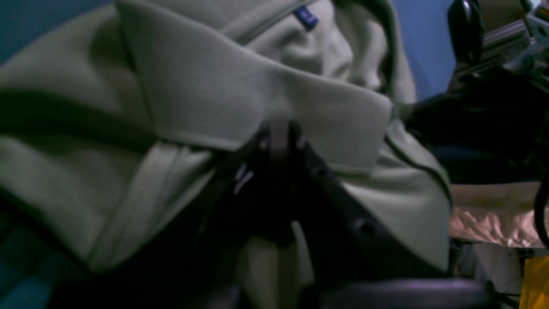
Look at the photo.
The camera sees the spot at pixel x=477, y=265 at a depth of 6.5 feet.
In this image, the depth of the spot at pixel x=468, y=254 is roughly 6.2 feet.
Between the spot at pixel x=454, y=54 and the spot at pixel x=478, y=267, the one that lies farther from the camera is the spot at pixel x=478, y=267.
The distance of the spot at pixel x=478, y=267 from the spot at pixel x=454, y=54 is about 8.2 feet.
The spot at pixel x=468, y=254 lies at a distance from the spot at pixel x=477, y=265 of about 0.7 feet.
